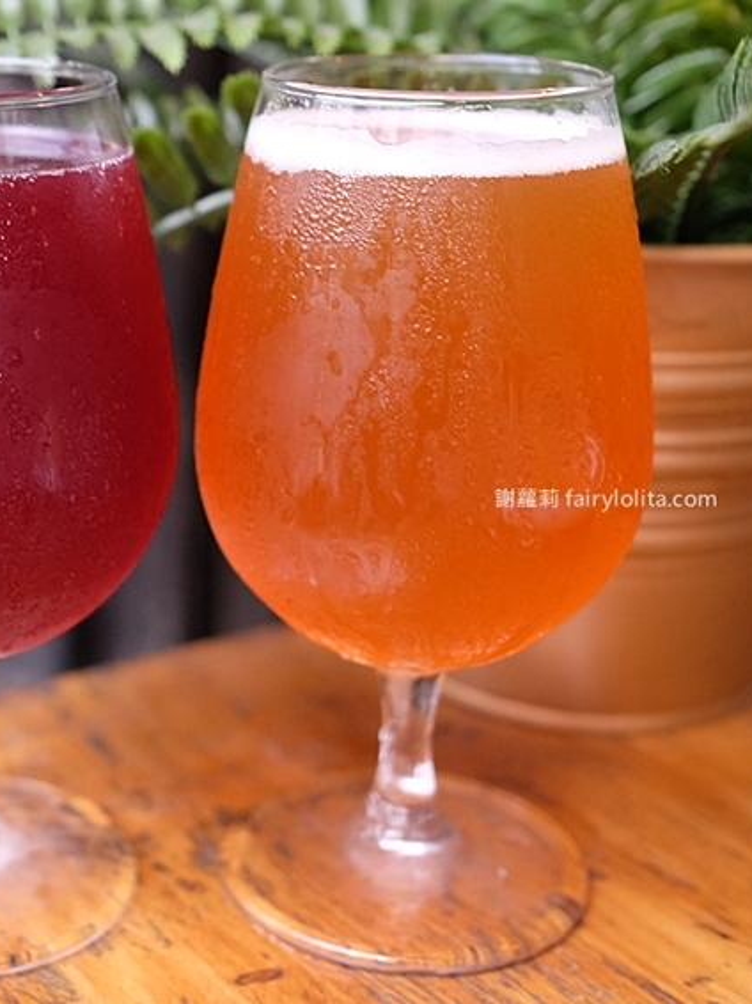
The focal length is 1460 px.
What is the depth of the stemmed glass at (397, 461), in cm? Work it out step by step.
Opposite edges: (420, 57), (420, 974)
Actual span ≈ 18.4 cm
Span in pixels = 974 - 57 = 917 px
Distance = focal length · actual span / span in pixels = 1460 · 18.4 / 917 = 29.3 cm
